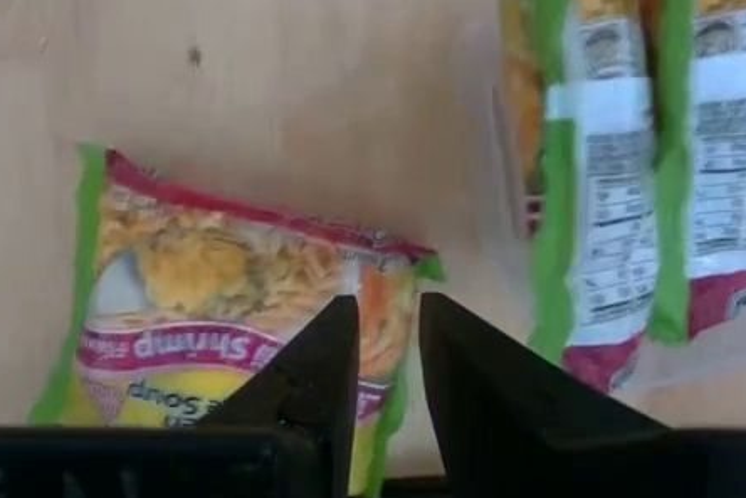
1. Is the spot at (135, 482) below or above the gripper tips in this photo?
In the photo, the spot at (135, 482) is below the gripper tips.
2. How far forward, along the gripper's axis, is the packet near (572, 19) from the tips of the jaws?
About 2.5 centimeters, forward only.
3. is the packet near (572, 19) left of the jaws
no
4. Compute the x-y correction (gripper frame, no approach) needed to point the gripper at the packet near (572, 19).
It's 3.9 centimeters right and 5.6 centimeters up in the gripper's frame.
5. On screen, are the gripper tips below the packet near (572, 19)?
Yes.
